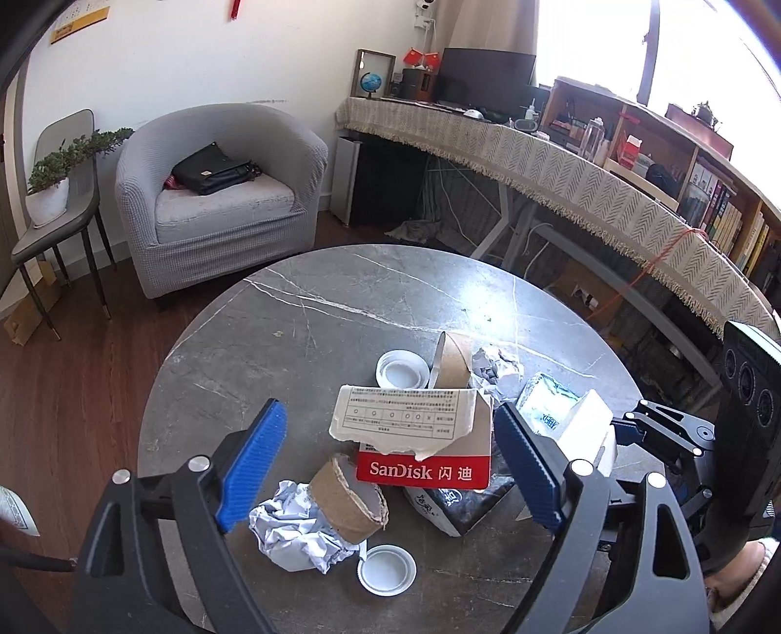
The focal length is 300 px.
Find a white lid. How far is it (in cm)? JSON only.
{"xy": [400, 369], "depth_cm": 23.3}
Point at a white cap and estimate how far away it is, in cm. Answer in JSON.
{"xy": [386, 569], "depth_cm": 12.5}
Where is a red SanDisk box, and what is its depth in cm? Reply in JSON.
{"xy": [424, 456], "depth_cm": 11.9}
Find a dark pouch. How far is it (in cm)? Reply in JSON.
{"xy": [457, 505], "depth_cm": 14.0}
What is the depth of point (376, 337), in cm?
26.0
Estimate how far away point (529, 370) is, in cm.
26.2
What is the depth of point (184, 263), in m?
0.79
